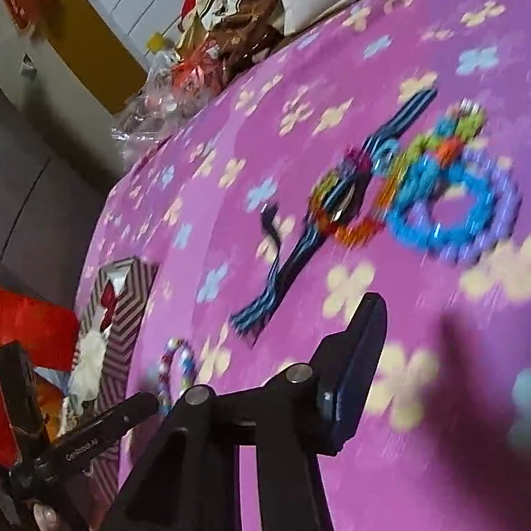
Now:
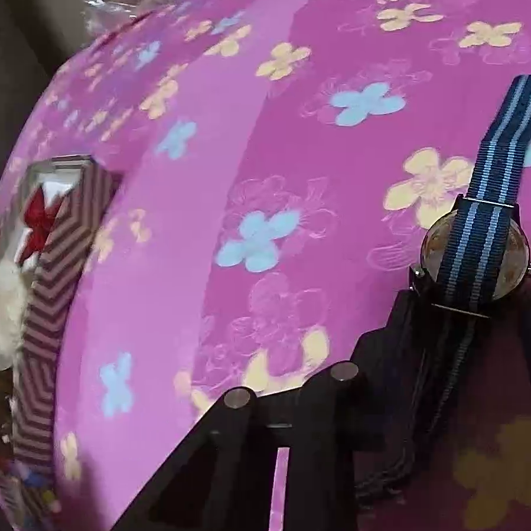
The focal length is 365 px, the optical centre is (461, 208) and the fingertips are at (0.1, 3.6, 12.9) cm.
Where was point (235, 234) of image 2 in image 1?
[204, 283]
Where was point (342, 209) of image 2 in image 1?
[241, 260]
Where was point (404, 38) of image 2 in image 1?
[289, 138]
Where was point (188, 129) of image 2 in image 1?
[188, 228]
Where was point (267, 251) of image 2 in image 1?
[214, 289]
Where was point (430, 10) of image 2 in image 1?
[309, 107]
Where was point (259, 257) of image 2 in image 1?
[211, 293]
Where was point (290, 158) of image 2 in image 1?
[227, 234]
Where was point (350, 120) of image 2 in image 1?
[252, 207]
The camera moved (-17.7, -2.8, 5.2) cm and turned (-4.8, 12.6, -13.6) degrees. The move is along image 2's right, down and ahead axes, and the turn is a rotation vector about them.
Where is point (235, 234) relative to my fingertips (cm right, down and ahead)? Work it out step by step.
In image 1: (204, 283)
Lens distortion: too large to triangulate
Depth ≈ 15.3 cm
Right of the camera ≈ -11.0 cm
Down from the camera ≈ 1.3 cm
Offset = (right, down, depth) − fingertips = (-11.0, 1.3, 15.3) − (0.1, 3.6, 12.9) = (-11.1, -2.3, 2.4) cm
Would the fingertips close on that exact spot? no
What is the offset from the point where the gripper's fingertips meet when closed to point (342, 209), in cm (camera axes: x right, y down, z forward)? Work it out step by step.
In image 1: (241, 260)
Lens distortion: too large to triangulate
Depth ≈ 15.6 cm
Right of the camera ≈ -5.3 cm
Down from the camera ≈ 0.0 cm
Offset = (right, down, depth) − fingertips = (-5.3, 0.0, 15.6) − (0.1, 3.6, 12.9) = (-5.4, -3.6, 2.7) cm
Would the fingertips close on that exact spot? no
